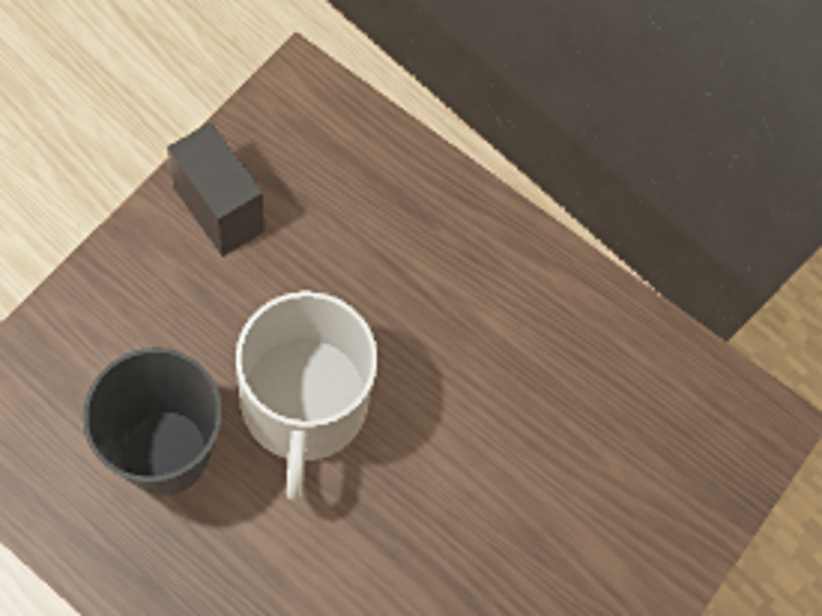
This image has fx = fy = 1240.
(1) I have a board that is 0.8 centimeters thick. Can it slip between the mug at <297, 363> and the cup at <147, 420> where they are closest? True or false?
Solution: true
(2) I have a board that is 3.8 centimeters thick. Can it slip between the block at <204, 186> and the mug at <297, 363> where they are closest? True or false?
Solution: true
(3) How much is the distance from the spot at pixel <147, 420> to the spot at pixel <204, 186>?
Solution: approx. 16.2 centimeters
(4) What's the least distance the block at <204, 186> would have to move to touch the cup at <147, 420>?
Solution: approx. 10.8 centimeters
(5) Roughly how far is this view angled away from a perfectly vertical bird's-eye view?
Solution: approx. 22 deg
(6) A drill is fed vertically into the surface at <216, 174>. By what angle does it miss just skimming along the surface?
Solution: approx. 90 deg
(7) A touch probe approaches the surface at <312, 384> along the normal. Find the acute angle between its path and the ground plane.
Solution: approx. 90 deg
